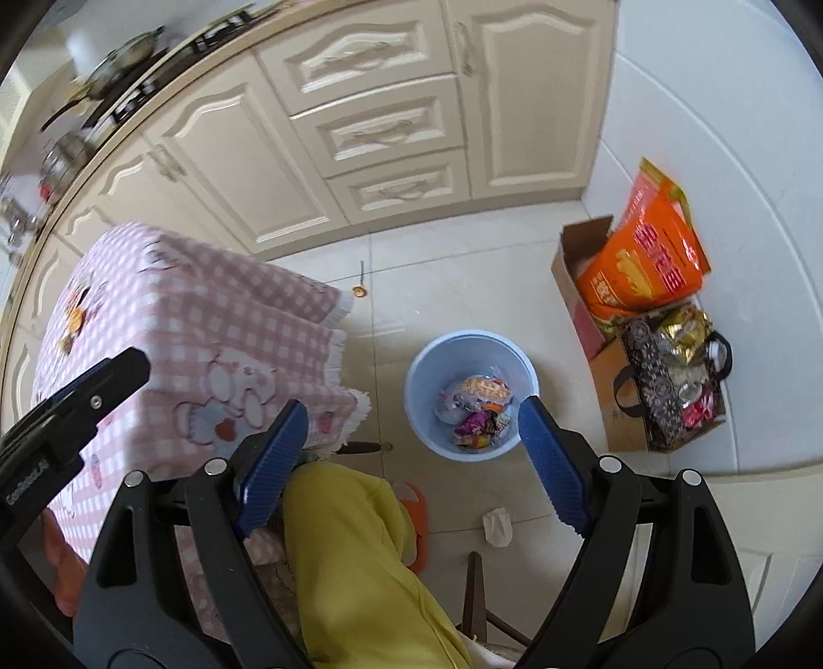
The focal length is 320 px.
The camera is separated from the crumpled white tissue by 0.61 meters.
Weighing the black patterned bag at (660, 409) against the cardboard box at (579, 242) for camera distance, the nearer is the black patterned bag.
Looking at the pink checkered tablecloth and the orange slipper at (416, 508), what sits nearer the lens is the pink checkered tablecloth.
